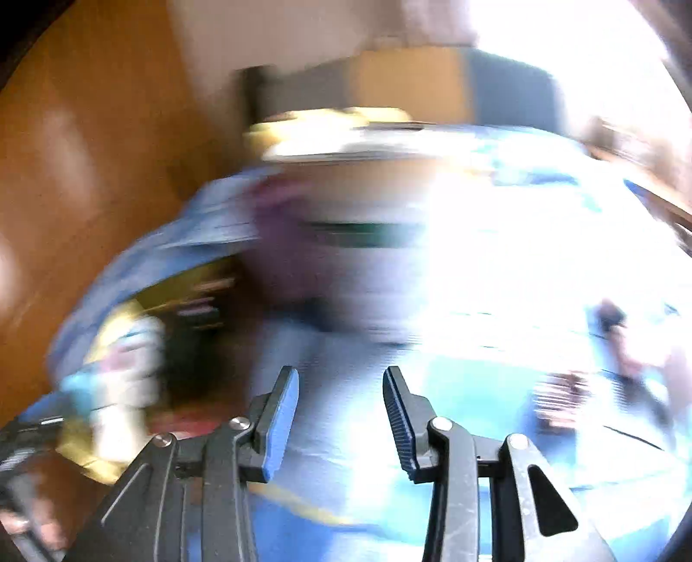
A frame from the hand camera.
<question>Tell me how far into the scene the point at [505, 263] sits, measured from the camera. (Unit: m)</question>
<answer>around 0.265 m</answer>
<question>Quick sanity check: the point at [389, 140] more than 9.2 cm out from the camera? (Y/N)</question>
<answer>Y</answer>
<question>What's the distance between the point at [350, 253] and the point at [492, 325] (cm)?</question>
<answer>around 14.9 cm</answer>
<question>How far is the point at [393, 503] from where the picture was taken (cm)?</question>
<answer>around 13.3 cm</answer>
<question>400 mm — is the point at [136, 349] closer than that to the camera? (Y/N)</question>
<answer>Y</answer>
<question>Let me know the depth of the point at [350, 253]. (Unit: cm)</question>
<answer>around 17.9 cm</answer>
